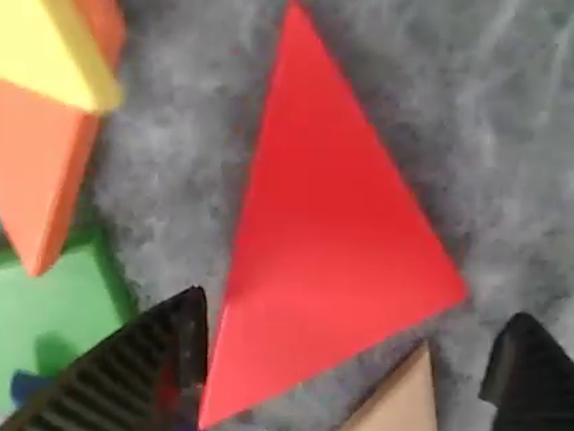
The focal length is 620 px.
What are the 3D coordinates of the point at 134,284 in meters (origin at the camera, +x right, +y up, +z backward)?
(-0.033, -0.015, -0.133)

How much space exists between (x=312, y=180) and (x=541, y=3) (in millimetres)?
49

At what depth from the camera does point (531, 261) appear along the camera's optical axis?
13.2cm

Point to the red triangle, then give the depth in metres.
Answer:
[331,228], 0.117 metres

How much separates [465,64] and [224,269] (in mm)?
62

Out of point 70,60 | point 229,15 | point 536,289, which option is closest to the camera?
point 70,60

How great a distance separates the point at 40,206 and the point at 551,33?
94mm

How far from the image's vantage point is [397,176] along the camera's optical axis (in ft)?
0.374

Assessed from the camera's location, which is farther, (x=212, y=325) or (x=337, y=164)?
(x=212, y=325)

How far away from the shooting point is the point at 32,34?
0.289 ft

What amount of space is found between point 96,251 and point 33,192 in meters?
0.020

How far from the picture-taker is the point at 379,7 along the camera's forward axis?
10.9 cm

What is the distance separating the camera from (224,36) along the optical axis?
11.0 centimetres

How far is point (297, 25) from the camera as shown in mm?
103

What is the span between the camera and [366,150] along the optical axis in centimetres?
11.2

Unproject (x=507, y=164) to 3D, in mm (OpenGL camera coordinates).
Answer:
(42, 10, -123)

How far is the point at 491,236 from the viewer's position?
0.129 metres

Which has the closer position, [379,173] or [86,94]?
[86,94]
